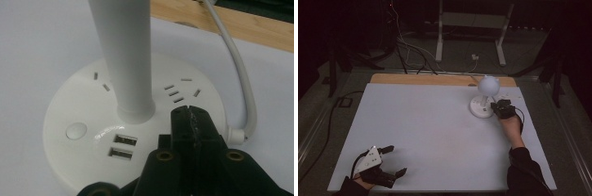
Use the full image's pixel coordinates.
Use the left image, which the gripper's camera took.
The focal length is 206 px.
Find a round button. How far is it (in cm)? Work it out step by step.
Position in the image: (75, 130)
Endpoints: (66, 131), (86, 131)
Size in pixels = 86 − 66 = 20 px
Real size ≈ 1.2 cm
Distance = focal length × real size / size in pixels = 206 × 1.2 / 20 = 12.4 cm
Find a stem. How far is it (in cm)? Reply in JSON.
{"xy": [123, 57], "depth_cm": 8.8}
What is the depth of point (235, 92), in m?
0.185
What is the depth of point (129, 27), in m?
0.077
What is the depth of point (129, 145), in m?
0.118
